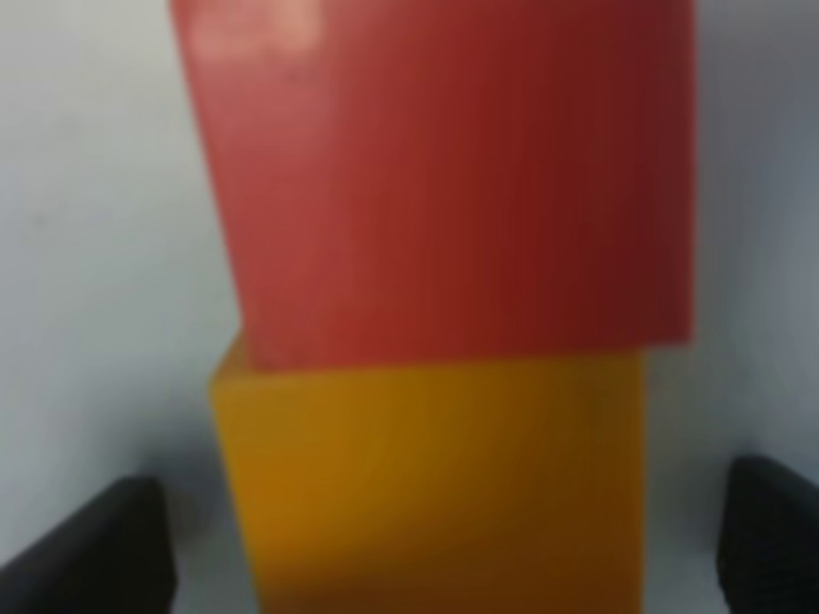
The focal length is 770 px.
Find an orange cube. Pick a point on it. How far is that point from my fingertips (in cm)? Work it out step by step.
Where the fingertips would meet: pixel (436, 509), depth ≈ 12.0 cm
Orange cube: pixel (429, 486), depth ≈ 8.9 cm
Ahead = object depth - fingertip depth = 8.9 - 12.0 = -3.1 cm
Right of the fingertips ≈ -0.2 cm
Down from the fingertips ≈ -1.0 cm
Total distance = √(ahead² + right² + down²) = √((-3.1)² + (-0.2)² + (-1.0)²) = 3.3 cm
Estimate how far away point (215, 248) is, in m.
0.112
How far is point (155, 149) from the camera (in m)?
0.107
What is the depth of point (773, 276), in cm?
11.5
